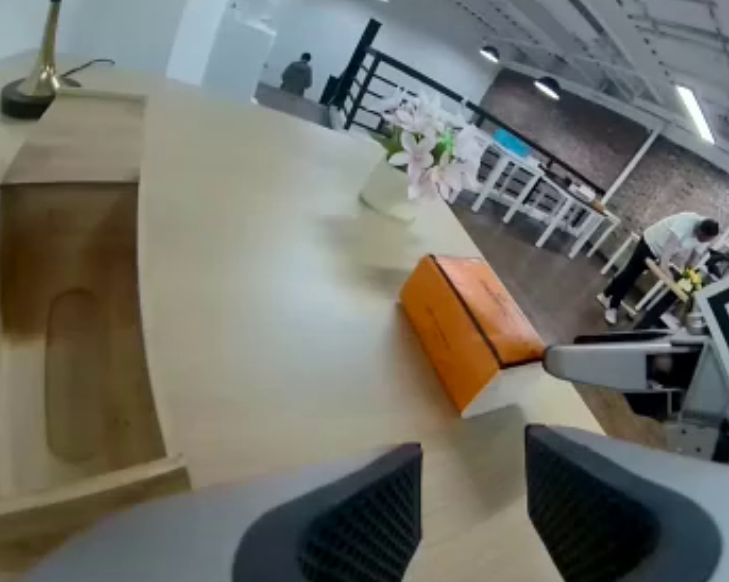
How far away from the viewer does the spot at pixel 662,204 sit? roughly 2.92 metres
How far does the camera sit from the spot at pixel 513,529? roughly 0.20 metres
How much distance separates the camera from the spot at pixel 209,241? roughly 0.33 metres
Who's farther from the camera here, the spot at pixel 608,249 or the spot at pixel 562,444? the spot at pixel 608,249
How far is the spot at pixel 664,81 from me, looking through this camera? roughly 2.40 metres
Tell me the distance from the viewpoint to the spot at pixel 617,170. roughly 3.45 metres
